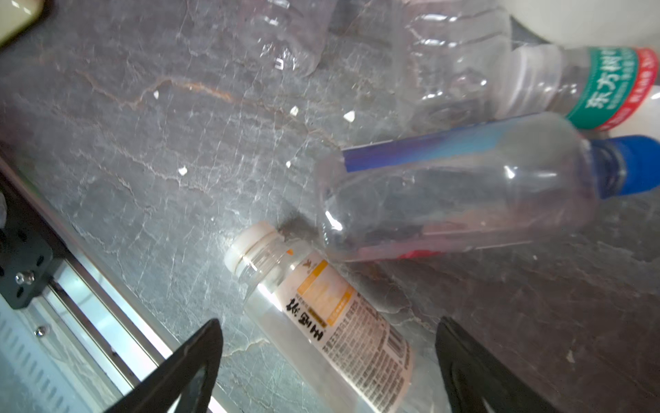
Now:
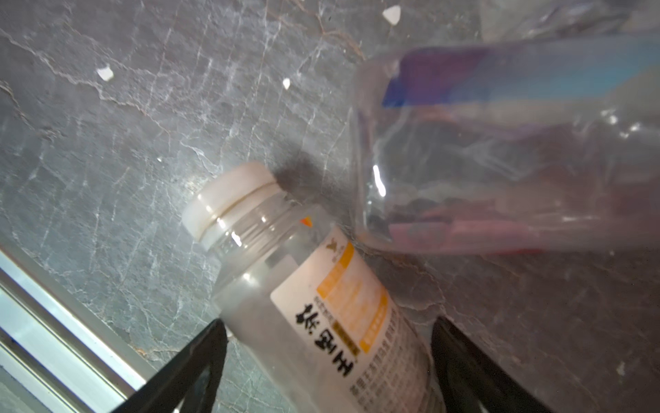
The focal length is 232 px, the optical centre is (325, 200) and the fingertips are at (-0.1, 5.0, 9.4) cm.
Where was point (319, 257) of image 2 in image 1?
[298, 271]
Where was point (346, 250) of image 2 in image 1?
[318, 266]
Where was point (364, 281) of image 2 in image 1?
[331, 283]
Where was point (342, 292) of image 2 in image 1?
[314, 290]
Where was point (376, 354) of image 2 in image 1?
[338, 326]
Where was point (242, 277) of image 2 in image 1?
[256, 289]
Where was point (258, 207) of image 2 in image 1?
[265, 247]
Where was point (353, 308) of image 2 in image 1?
[322, 300]
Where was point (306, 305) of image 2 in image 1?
[291, 299]
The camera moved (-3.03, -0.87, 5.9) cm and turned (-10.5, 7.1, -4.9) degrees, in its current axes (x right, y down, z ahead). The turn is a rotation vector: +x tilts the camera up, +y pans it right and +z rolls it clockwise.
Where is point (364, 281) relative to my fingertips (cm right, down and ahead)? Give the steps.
Same point in image 1: (331, 283)
Lens distortion: small
With the camera's turn undone = (331, 283) rotated by (10.5, -7.1, 4.9) degrees = (297, 237)
Disparity in x = 297 - 364 = -67 px
Pixels from centre = 297 - 325 = -28 px
Depth = (focal length * move right - pixels from centre * move ahead) / disparity = (232 * (-3.03) - (-28) * 5.9) / (-67) = (-702.96 - (-165.2)) / (-67) = -537.76 / (-67) = 8.0 cm
Right of the camera ~ 1.3 cm
Down from the camera ~ 2.6 cm
From the fingertips = (right, down, depth) - fingertips = (1.3, 2.6, 8.0) - (-0.1, 5.0, 9.4) = (1.4, -2.4, -1.4) cm
Would the fingertips close on that exact spot? no
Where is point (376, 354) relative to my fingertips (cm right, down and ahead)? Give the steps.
Same point in image 1: (338, 326)
Lens distortion: small
With the camera's turn undone = (338, 326) rotated by (10.5, -7.1, 4.9) degrees = (301, 275)
Disparity in y = 275 - 354 = -79 px
Pixels from centre = 275 - 200 = 75 px
Depth = (focal length * move down - pixels from centre * move ahead) / disparity = (232 * (-0.87) - 75 * 5.9) / (-79) = (-201.84 - 442.5) / (-79) = -644.34 / (-79) = 8.2 cm
Right of the camera ~ 1.8 cm
Down from the camera ~ 5.1 cm
From the fingertips = (right, down, depth) - fingertips = (1.8, 5.1, 8.2) - (-0.1, 5.0, 9.4) = (1.9, 0.1, -1.2) cm
Would the fingertips close on that exact spot? yes
